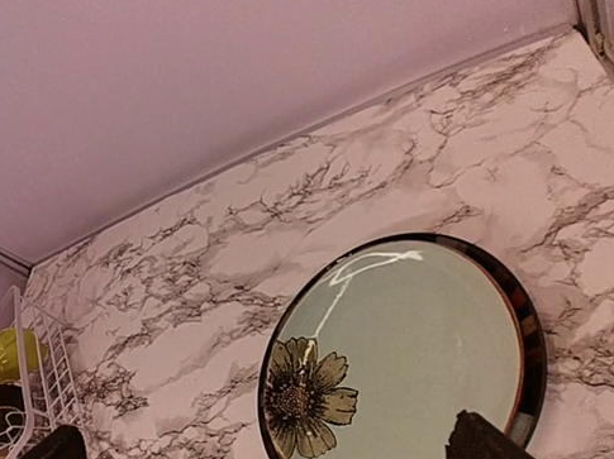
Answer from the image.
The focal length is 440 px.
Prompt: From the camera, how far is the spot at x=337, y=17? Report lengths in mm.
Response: 427

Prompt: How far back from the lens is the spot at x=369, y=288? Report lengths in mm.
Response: 343

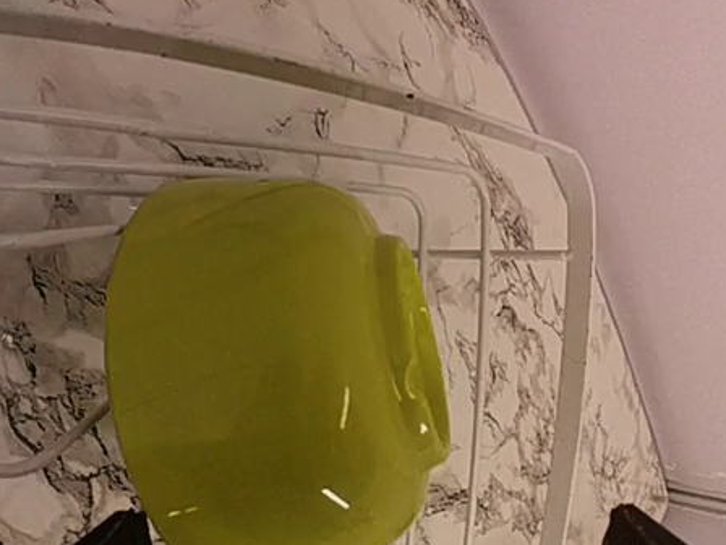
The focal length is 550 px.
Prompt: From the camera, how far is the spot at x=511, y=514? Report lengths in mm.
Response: 378

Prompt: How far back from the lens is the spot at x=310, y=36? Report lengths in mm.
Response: 232

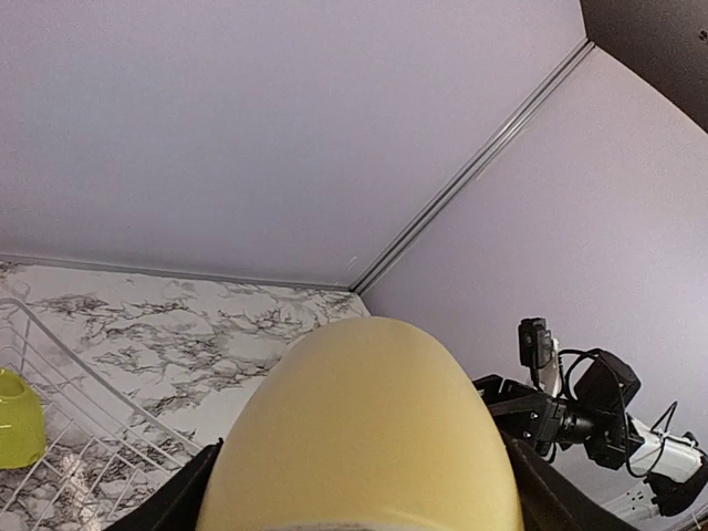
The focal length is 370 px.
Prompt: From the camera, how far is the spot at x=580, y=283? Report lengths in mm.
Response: 724

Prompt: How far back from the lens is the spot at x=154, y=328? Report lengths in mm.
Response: 498

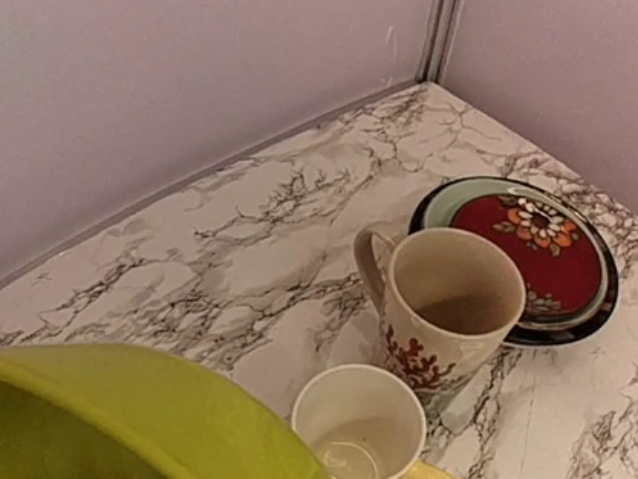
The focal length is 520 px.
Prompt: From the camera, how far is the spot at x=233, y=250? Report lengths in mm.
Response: 515

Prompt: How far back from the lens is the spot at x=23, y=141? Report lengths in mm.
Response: 430

